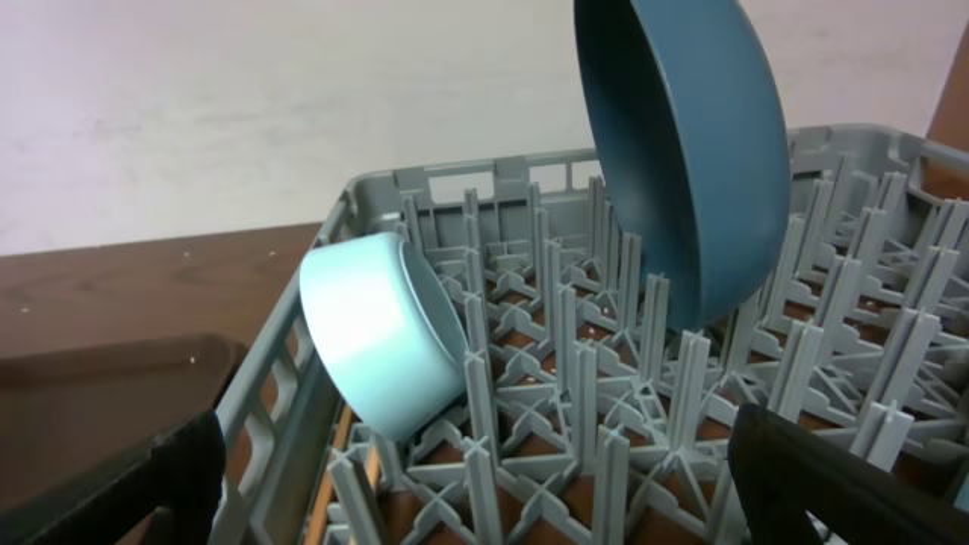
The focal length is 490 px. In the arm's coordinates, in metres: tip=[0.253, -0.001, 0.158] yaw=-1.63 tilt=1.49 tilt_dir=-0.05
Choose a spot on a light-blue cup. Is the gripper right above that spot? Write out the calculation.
Light-blue cup: at (379, 341)
Spot straight below the gripper: below the image
Gap right in the image ~ -0.054 m
Gap up in the image ~ 0.115 m
Image right, in the arm's axes = (cos(yaw), sin(yaw)) = (cos(-1.63), sin(-1.63)) = (-0.059, -0.998)
Image up, in the arm's axes = (-sin(yaw), cos(yaw)) = (0.998, -0.059)
Move = gap right * image right + gap up * image up = -0.054 * (-0.059, -0.998) + 0.115 * (0.998, -0.059) = (0.118, 0.047) m
Goal = tip + move = (0.253, -0.001) + (0.118, 0.047) = (0.371, 0.046) m
Distance to move = sqrt(0.118**2 + 0.047**2) = 0.127 m
Lined up (within 0.02 m)? 0.127 >= 0.02, so no
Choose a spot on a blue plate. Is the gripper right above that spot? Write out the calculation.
Blue plate: at (689, 152)
Spot straight below the gripper: below the image
Gap right in the image ~ 0.076 m
Gap up in the image ~ 0.105 m
Image right, in the arm's axes = (cos(yaw), sin(yaw)) = (cos(-1.63), sin(-1.63)) = (-0.059, -0.998)
Image up, in the arm's axes = (-sin(yaw), cos(yaw)) = (0.998, -0.059)
Move = gap right * image right + gap up * image up = 0.076 * (-0.059, -0.998) + 0.105 * (0.998, -0.059) = (0.100, -0.082) m
Goal = tip + move = (0.253, -0.001) + (0.100, -0.082) = (0.353, -0.083) m
Distance to move = sqrt(0.100**2 + (-0.082)**2) = 0.129 m
Lined up (within 0.02 m)? 0.129 >= 0.02, so no
